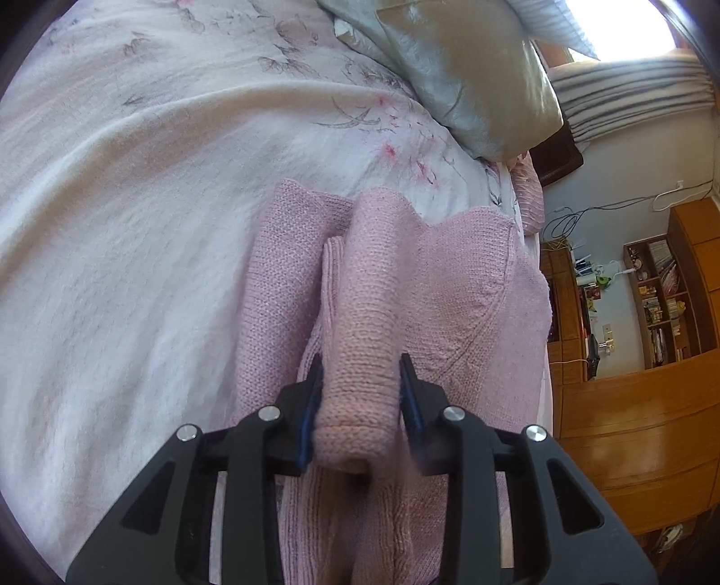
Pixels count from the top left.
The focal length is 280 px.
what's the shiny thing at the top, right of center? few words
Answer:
a satiny greenish-beige pillow
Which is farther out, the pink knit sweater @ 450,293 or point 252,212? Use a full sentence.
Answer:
Of the pink knit sweater @ 450,293 and point 252,212, the one with the larger depth is the pink knit sweater @ 450,293.
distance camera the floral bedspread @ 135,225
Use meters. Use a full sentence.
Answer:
The depth of the floral bedspread @ 135,225 is 0.088m.
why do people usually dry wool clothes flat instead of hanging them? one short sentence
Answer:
Hanging wet wool can stretch it out of shape.
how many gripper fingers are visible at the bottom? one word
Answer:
Two
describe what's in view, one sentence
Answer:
A black gripper holds a fold of pink knit clothing on a bed with a pale floral cover, with pillows and wooden furniture in the background.
